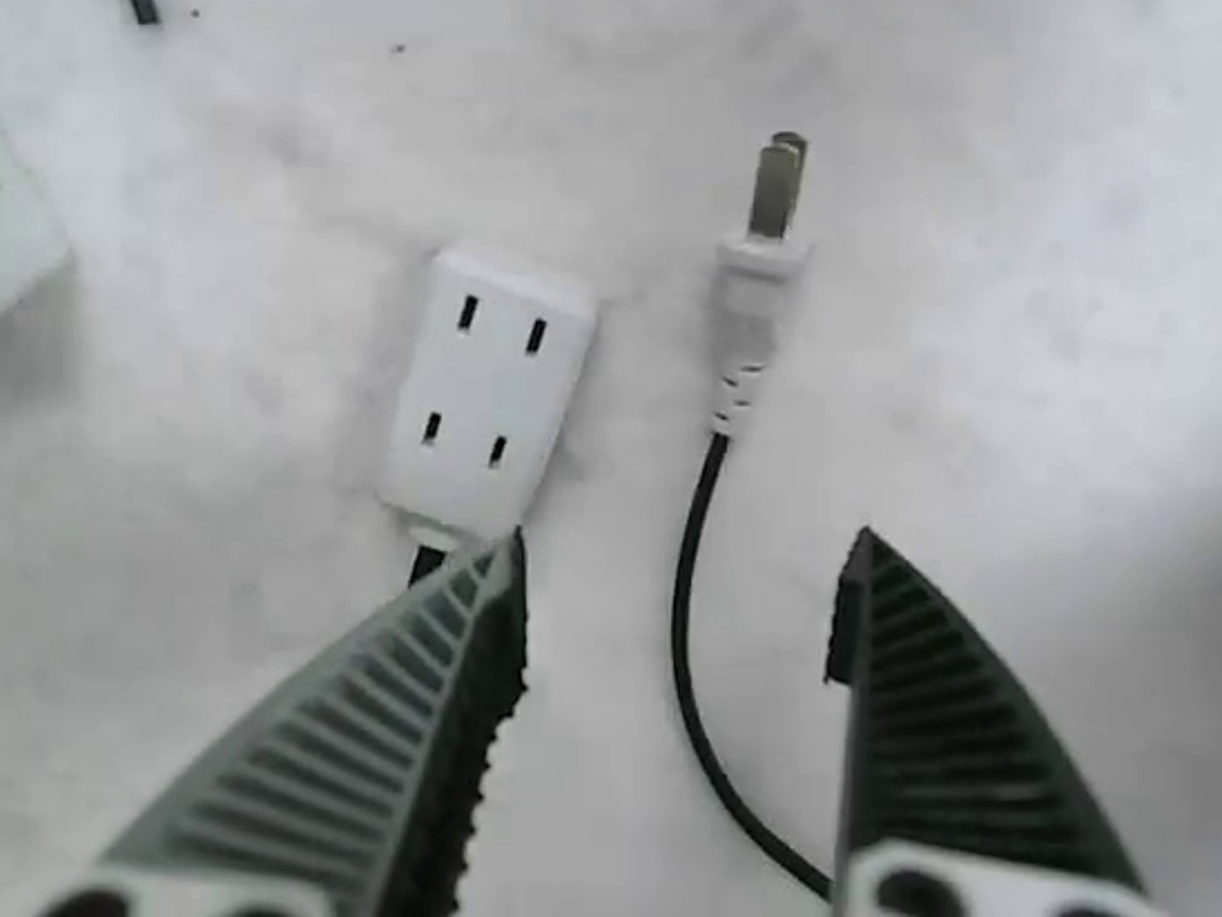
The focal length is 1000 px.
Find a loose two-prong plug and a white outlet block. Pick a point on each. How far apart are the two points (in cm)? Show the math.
Loose two-prong plug: at (763, 257), depth ≈ 18.4 cm
White outlet block: at (491, 389), depth ≈ 17.6 cm
Offset in the image plane ≈ 5.5 cm
Depth offset = 18.4 − 17.6 = 0.8 cm
Distance = √(offset in the image plane² + depth offset²) = √(5.5² + 0.8²) = 5.6 cm
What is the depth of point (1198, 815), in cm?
20.8
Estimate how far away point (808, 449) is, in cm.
19.4
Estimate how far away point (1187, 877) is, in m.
0.21
